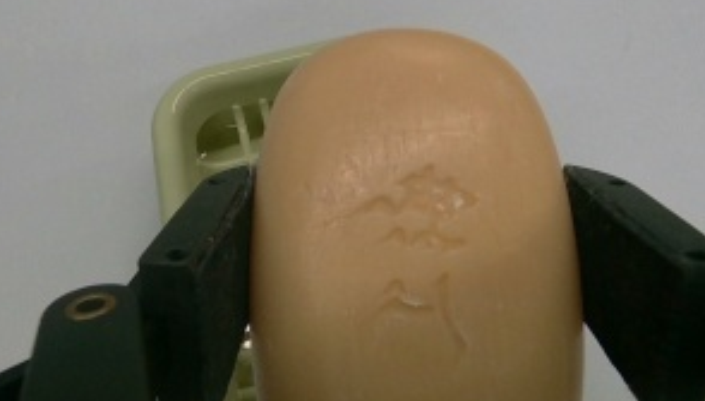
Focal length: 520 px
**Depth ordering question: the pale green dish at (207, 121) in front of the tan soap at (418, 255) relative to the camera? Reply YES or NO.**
NO

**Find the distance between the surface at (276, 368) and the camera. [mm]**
78 millimetres

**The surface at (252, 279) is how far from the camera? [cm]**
8.5 centimetres

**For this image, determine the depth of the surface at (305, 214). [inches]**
3.1 inches

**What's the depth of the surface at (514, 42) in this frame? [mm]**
201 millimetres

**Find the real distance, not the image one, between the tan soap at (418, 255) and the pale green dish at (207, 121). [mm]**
111 millimetres

